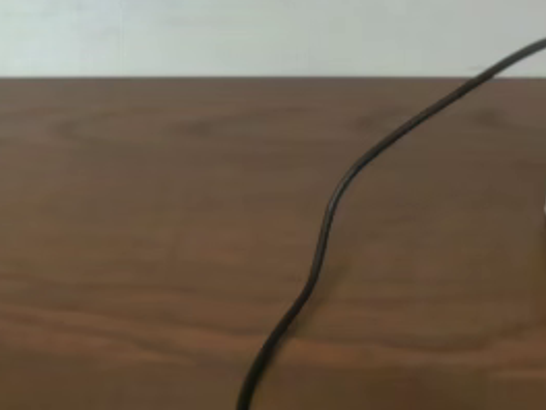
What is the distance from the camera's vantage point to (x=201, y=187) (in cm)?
45.6

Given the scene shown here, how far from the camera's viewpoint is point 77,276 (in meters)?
0.380

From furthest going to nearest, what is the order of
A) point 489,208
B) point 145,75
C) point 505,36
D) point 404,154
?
point 145,75, point 505,36, point 404,154, point 489,208

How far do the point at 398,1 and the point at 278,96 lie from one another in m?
0.127

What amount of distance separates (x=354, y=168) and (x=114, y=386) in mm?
227

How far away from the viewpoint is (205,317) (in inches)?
13.67

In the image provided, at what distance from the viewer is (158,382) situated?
312mm

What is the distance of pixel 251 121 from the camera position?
539mm

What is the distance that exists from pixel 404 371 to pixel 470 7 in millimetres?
362

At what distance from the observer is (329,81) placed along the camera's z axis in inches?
23.50

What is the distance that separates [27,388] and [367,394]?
0.519ft

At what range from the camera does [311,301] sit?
35.6 cm

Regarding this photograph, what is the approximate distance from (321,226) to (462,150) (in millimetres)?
148

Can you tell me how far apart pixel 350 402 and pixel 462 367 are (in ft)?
0.186

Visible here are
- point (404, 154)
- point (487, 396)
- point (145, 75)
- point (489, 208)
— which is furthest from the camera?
point (145, 75)

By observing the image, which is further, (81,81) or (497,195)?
(81,81)

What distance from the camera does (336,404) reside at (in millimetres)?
297

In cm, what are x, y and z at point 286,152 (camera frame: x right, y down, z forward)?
(1.0, -3.8, 49.4)

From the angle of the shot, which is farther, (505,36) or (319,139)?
(505,36)

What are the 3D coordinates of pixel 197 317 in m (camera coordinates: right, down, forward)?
(-0.039, 0.059, 0.347)

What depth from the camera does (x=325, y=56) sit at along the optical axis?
0.596m

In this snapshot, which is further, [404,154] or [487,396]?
[404,154]

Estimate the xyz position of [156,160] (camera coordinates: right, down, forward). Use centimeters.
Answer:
(-8.6, -3.2, 49.2)
